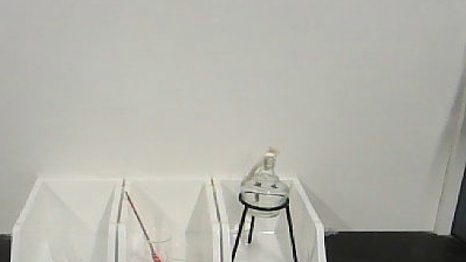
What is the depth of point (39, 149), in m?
1.01
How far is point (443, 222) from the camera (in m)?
1.08
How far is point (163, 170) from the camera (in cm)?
103.5
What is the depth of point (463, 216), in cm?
103.5
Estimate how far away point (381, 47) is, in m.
0.95
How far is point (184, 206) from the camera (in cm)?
104.7
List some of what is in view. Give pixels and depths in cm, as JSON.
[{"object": "glass alcohol lamp", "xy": [264, 193], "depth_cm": 93.6}, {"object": "small beaker in bin", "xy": [146, 257], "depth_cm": 98.3}]
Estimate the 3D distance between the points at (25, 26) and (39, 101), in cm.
12.2
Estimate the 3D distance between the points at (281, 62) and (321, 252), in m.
0.32
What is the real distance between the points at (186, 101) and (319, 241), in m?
0.32
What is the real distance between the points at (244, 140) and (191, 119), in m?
0.10
